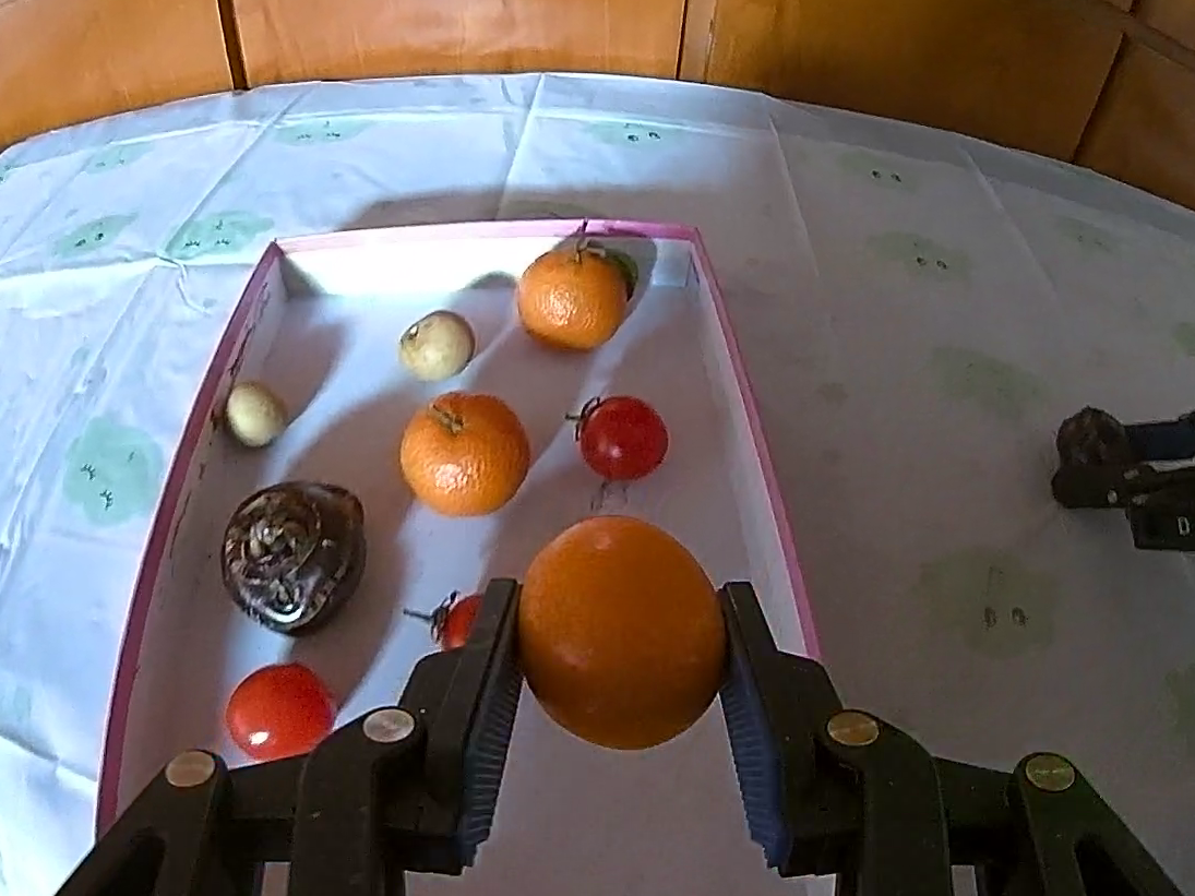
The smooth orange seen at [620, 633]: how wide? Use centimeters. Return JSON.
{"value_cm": 3.3}
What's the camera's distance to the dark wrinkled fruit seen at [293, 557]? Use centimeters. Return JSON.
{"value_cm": 17.0}
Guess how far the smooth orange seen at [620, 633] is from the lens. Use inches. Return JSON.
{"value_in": 3.8}
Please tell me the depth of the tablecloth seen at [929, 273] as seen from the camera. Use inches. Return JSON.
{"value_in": 13.4}
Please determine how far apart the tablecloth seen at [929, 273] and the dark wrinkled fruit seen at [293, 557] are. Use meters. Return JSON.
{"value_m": 0.338}
